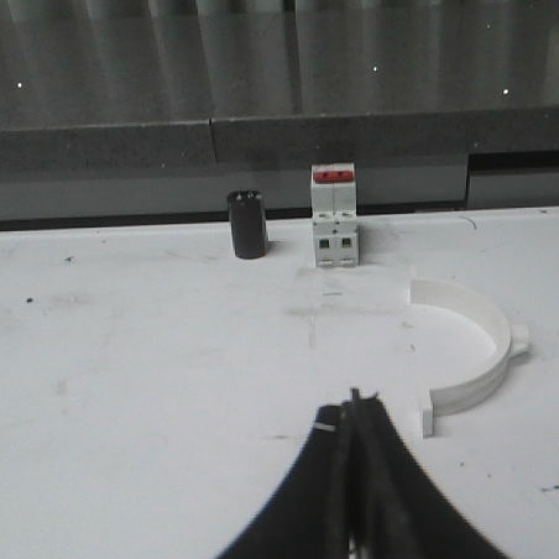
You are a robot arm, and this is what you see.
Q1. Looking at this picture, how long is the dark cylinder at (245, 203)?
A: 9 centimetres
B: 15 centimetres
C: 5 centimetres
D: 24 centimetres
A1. C

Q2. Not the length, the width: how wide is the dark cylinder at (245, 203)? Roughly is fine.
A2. 3 centimetres

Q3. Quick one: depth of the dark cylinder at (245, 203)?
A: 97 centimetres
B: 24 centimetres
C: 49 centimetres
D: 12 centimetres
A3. C

